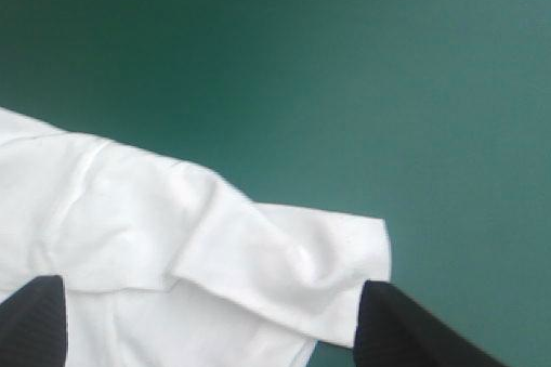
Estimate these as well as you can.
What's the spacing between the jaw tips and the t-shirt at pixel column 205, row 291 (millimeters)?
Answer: about 146 millimeters
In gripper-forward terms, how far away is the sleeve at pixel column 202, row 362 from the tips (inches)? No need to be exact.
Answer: about 4 inches
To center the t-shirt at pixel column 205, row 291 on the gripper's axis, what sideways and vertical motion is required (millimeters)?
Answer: left 2 millimeters / down 75 millimeters
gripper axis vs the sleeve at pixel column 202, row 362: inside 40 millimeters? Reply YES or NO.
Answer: NO
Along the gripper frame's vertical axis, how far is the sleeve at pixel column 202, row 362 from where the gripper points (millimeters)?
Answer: down 99 millimeters
